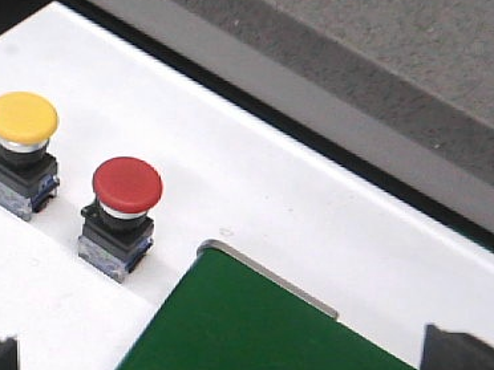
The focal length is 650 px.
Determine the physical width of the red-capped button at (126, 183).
Around 1.4in across.

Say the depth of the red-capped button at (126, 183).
Estimated at 13.7in.

